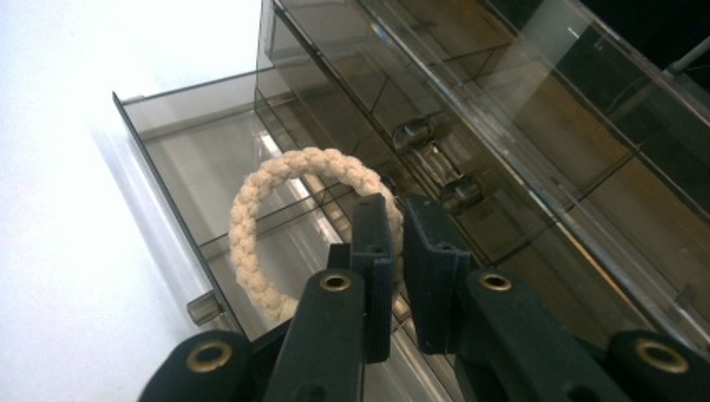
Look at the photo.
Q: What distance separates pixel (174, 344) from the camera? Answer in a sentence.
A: Along the camera's viewing axis, pixel (174, 344) is 144 mm out.
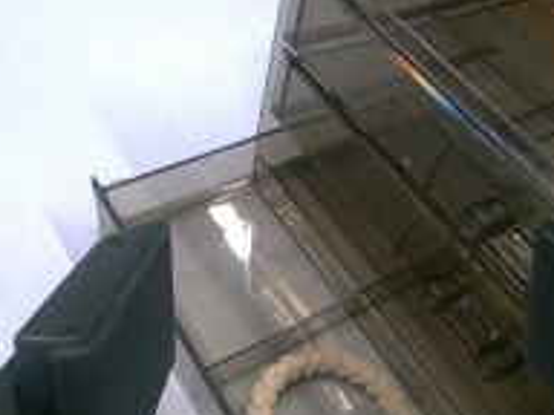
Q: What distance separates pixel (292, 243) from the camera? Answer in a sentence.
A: Along the camera's viewing axis, pixel (292, 243) is 250 mm out.
